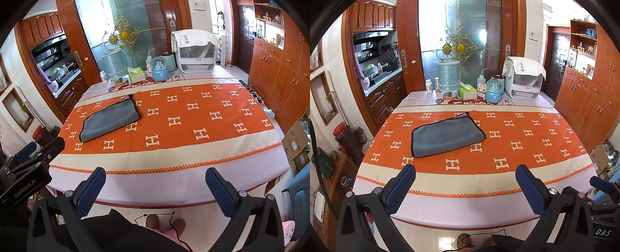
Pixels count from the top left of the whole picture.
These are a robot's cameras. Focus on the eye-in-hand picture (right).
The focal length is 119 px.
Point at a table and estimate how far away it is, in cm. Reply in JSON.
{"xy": [562, 135], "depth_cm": 49.3}
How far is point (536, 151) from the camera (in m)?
0.435
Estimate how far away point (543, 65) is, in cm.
244.6
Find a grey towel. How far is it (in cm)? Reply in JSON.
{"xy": [446, 135], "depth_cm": 49.1}
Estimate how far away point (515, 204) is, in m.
0.287
